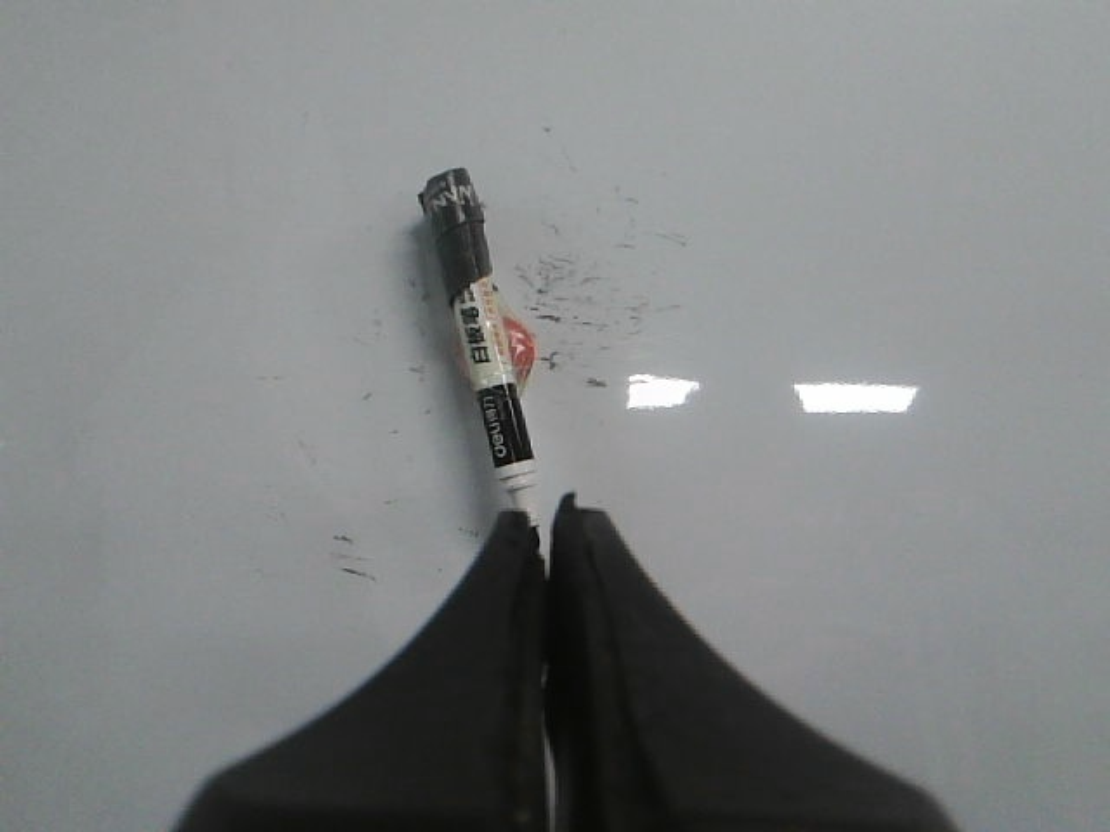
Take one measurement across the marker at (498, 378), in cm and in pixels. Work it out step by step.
Actual size ~ 13.0 cm
Opposite edges: (442, 174), (537, 516)
Size in the image = sqrt((537 - 442)**2 + (516 - 174)**2) = 355 px
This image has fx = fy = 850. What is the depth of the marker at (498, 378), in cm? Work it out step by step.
Distance = focal length * actual size / size in the image = 850 * 13.0 / 355 = 31.1 cm
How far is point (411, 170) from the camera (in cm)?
33.1
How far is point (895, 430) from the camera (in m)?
0.331
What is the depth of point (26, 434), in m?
0.324
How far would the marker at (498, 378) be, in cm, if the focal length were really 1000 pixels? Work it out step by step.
Distance = focal length * actual size / size in the image = 1000 * 13.0 / 355 = 36.6 cm
